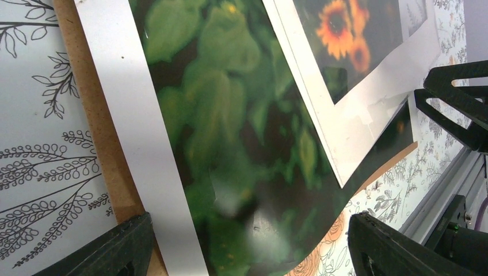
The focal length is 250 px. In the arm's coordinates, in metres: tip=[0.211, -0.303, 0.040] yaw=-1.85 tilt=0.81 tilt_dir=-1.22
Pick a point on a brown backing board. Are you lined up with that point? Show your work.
Brown backing board: pixel (126, 202)
Spot straight below the gripper: (213, 211)
Gap right in the picture ≈ -0.037 m
Gap up in the picture ≈ 0.010 m
Picture right, in the arm's axes = (cos(yaw), sin(yaw)) = (cos(-1.85), sin(-1.85)) = (-0.276, -0.961)
Picture up, in the arm's axes = (-sin(yaw), cos(yaw)) = (0.961, -0.276)
Move = gap right * picture right + gap up * picture up = -0.037 * (-0.276, -0.961) + 0.010 * (0.961, -0.276) = (0.020, 0.033) m
Target = tip + move = (0.211, -0.303) + (0.020, 0.033) = (0.231, -0.270) m
Length of the move = sqrt(0.020^2 + 0.033^2) = 0.039 m
Lined up (within 0.02 m)? 0.039 >= 0.02, so no
